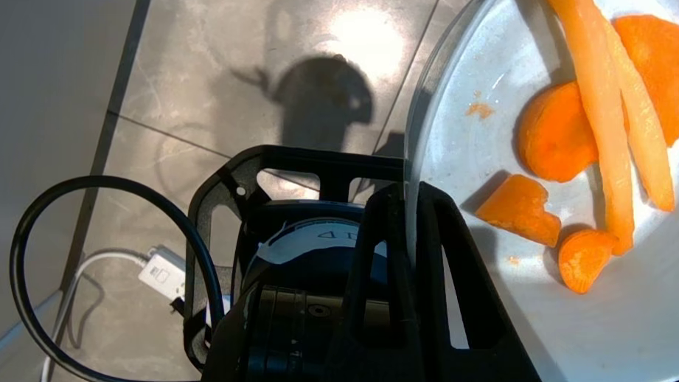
the surface at (x=341, y=10) distance from viewpoint (inches): 27.3
distance between the surface at (x=116, y=98) and the surface at (x=127, y=347) (inches): 15.6
the surface at (x=122, y=250) to the surface at (x=13, y=29) straight line (inches): 16.4
